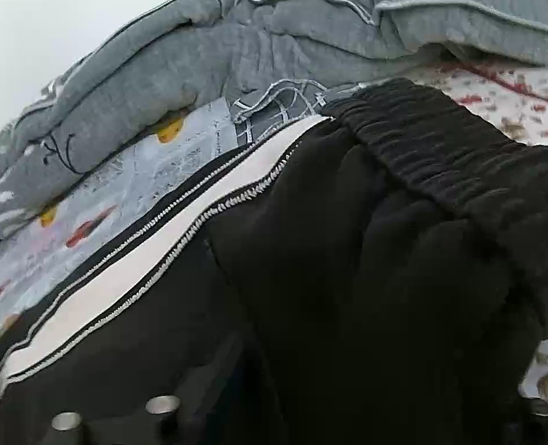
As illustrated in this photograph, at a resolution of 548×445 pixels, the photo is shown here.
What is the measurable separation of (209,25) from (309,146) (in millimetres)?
334

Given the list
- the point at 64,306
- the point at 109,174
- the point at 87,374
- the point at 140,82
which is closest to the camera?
the point at 87,374

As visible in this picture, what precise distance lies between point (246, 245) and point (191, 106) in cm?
34.9

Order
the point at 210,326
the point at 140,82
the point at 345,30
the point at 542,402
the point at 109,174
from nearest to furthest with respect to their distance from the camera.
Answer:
the point at 542,402
the point at 210,326
the point at 345,30
the point at 140,82
the point at 109,174

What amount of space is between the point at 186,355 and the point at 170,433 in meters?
0.069

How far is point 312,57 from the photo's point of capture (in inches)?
14.10

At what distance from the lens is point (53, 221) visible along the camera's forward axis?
45.1 cm

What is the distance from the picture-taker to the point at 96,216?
0.394m

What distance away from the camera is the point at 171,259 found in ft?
0.560

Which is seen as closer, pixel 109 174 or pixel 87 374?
pixel 87 374

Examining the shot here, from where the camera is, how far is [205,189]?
0.188 m

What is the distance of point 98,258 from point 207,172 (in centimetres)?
9.6

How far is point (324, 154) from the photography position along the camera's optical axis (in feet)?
0.418

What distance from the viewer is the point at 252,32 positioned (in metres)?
0.380

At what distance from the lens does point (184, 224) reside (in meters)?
0.180

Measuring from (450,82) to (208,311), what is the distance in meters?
0.292

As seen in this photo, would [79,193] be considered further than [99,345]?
Yes

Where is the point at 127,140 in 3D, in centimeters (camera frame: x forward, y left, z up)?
(45.2, 20.7, 11.3)

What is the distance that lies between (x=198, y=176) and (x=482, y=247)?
0.166m

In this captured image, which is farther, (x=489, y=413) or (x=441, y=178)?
(x=441, y=178)

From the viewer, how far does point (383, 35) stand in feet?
1.028

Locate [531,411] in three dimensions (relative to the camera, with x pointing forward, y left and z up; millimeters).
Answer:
(56, -57, -44)

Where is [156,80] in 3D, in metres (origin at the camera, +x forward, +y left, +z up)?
(0.393, 0.151, 0.172)
